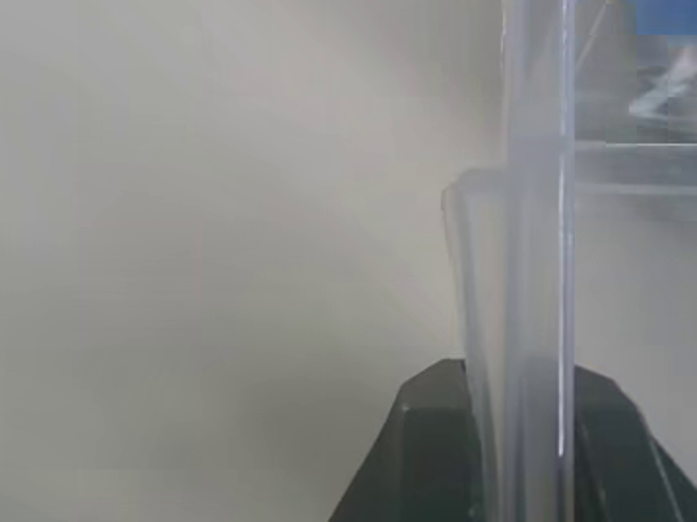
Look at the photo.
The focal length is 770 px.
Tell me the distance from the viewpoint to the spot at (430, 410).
7.7 cm

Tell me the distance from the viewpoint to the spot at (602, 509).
6.4 cm

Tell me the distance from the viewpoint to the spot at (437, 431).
7.3 cm

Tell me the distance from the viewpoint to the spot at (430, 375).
8.2 cm

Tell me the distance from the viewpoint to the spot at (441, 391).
7.8 cm

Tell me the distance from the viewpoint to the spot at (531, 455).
7.2 cm

